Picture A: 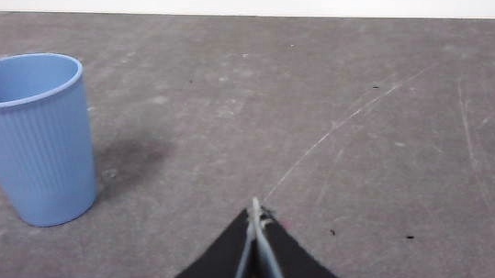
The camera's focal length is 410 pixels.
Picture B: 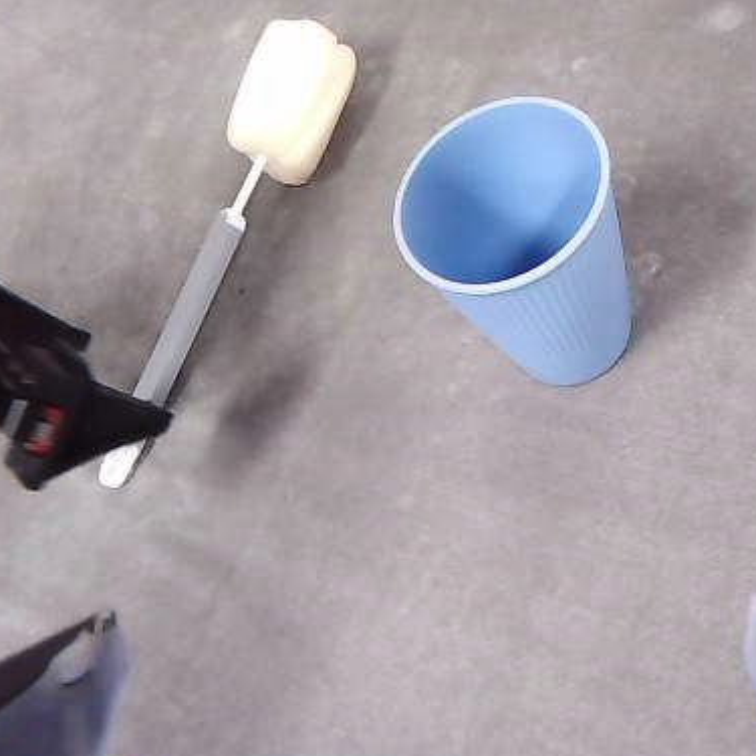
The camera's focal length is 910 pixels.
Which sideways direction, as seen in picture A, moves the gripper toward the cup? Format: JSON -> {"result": "left"}
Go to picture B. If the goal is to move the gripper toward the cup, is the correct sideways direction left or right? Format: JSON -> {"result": "right"}
